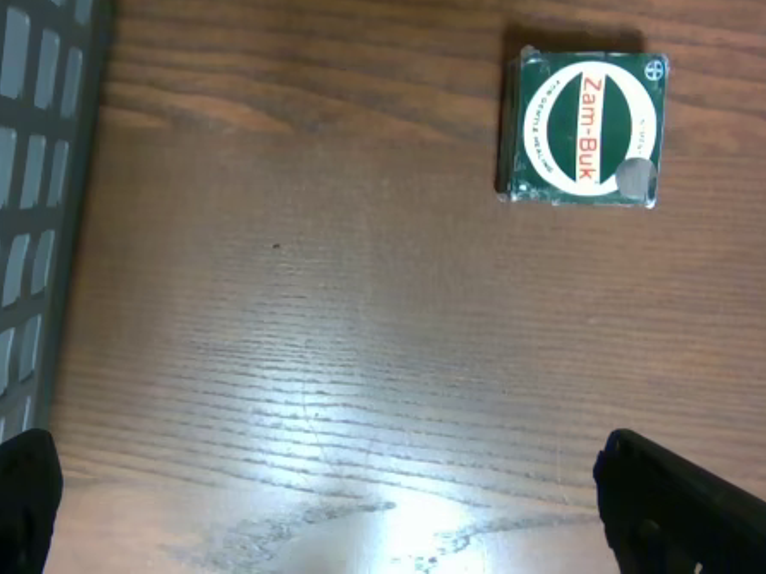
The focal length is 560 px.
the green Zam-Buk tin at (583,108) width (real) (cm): 6
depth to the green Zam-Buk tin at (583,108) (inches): 9
